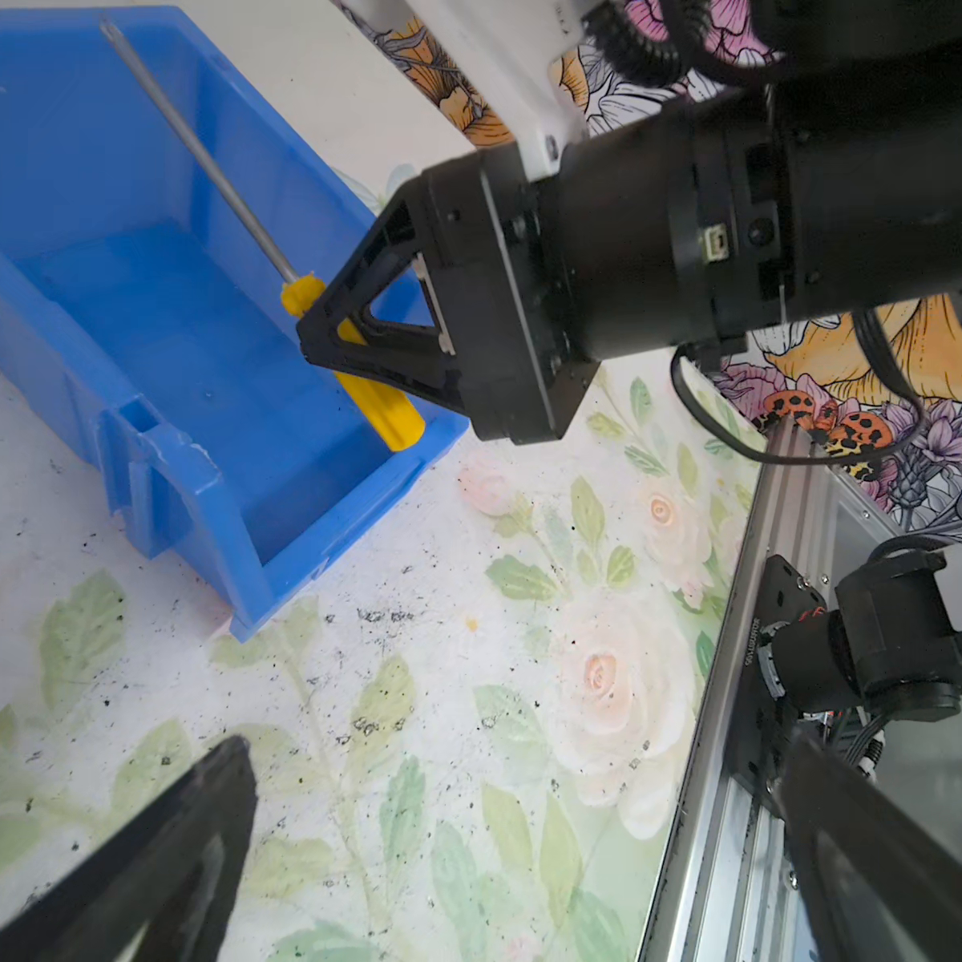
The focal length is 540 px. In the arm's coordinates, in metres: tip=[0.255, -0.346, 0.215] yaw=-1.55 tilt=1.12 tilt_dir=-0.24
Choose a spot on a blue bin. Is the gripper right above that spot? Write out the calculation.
Blue bin: at (52, 235)
Spot straight below the gripper: (307, 826)
Gap right in the picture ≈ -0.182 m
Gap up in the picture ≈ 0.243 m
Picture right, in the arm's axes = (cos(yaw), sin(yaw)) = (cos(-1.55), sin(-1.55)) = (0.021, -1.000)
Picture up, in the arm's axes = (-sin(yaw), cos(yaw)) = (1.000, 0.021)
Move = gap right * picture right + gap up * picture up = -0.182 * (0.021, -1.000) + 0.243 * (1.000, 0.021) = (0.239, 0.187) m
Goal = tip + move = (0.255, -0.346) + (0.239, 0.187) = (0.494, -0.159) m
Distance to move = sqrt(0.239^2 + 0.187^2) = 0.303 m
Lined up (within 0.02 m)? 0.303 >= 0.02, so no
